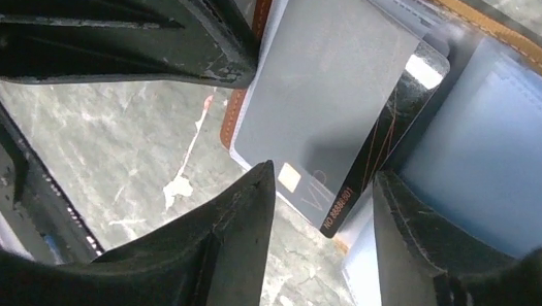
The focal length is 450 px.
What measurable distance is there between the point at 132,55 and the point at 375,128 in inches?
3.15

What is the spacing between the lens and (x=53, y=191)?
1.232 ft

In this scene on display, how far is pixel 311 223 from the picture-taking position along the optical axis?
168mm

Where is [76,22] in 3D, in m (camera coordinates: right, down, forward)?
(-0.052, -0.036, 0.127)

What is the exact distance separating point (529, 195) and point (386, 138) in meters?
0.043

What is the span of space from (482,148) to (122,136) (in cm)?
21.4

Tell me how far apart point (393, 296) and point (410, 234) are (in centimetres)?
1.5

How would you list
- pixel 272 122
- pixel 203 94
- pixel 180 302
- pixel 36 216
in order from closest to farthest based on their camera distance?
1. pixel 180 302
2. pixel 272 122
3. pixel 203 94
4. pixel 36 216

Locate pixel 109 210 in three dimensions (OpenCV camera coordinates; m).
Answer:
(-0.105, 0.037, 0.318)

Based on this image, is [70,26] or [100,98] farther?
[100,98]

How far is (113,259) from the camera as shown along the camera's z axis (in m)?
0.077

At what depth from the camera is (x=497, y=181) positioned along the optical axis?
111 millimetres

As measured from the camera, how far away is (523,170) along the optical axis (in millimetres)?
105

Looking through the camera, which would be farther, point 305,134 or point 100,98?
point 100,98

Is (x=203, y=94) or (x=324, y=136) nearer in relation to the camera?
(x=324, y=136)

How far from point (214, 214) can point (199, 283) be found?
0.026 meters

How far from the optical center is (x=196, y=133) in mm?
221

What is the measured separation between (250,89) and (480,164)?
3.41 inches

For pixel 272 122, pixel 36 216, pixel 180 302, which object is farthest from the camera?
pixel 36 216

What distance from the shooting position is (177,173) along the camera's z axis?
0.802 feet

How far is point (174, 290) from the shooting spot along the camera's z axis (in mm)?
66

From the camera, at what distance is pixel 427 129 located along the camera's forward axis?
122 mm

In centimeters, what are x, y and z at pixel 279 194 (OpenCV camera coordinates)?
(0.4, 1.6, 17.6)
